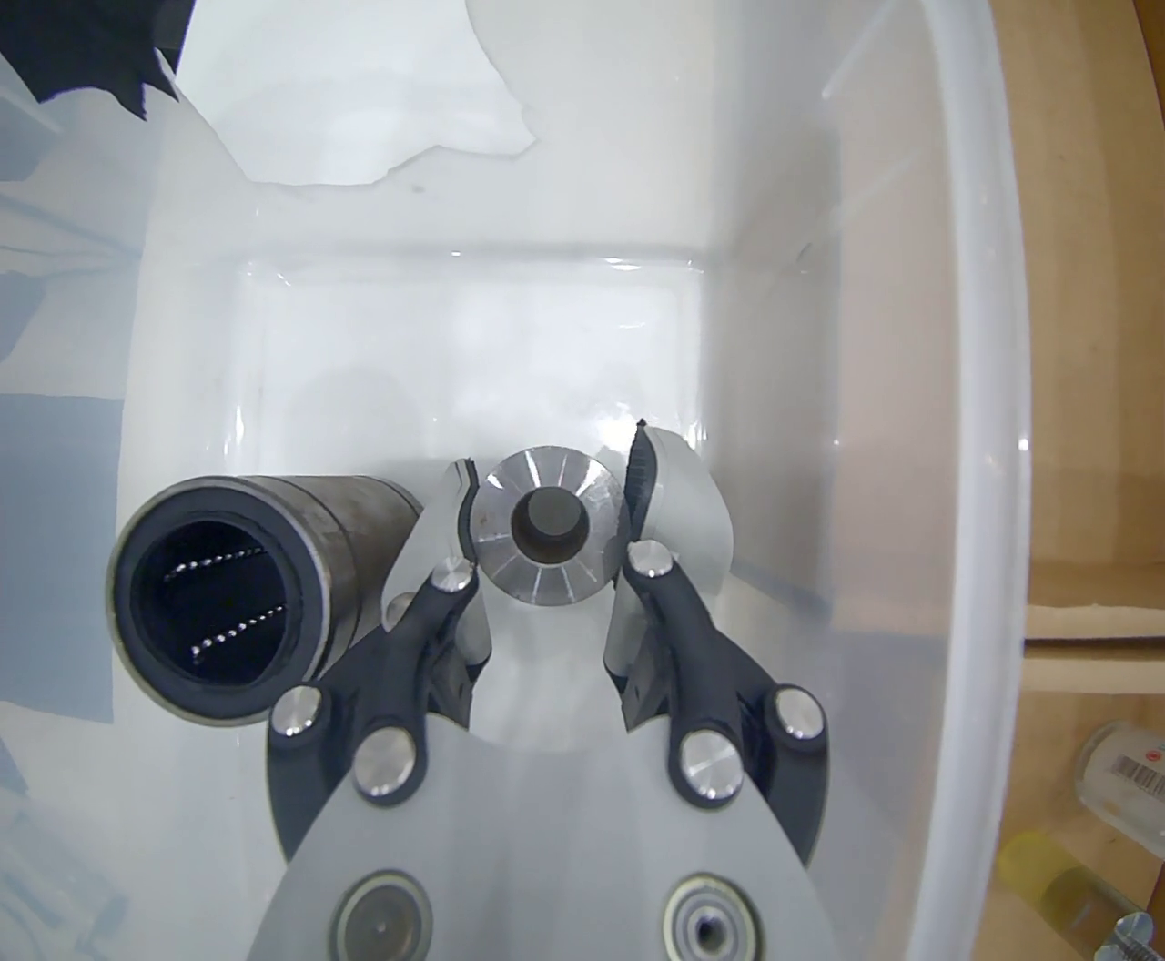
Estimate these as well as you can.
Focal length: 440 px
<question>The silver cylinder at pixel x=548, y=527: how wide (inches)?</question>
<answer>1.5in.</answer>
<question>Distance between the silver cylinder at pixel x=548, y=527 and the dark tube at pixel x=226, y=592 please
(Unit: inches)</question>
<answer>3.4in.</answer>
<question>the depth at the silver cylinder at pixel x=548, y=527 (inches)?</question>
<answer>4.2in.</answer>
